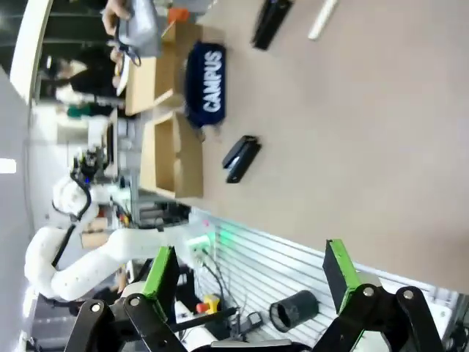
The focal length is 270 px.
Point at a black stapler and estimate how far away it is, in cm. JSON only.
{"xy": [239, 158], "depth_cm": 53.9}
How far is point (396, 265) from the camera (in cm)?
29.4
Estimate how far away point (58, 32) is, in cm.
420.5
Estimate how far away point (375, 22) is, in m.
0.288
